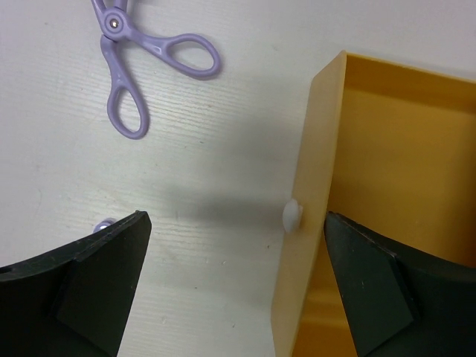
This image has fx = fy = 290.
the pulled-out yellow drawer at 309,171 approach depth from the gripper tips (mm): 37
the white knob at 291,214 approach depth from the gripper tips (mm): 18
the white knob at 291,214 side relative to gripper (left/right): right
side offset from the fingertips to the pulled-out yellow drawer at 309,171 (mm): 44 right
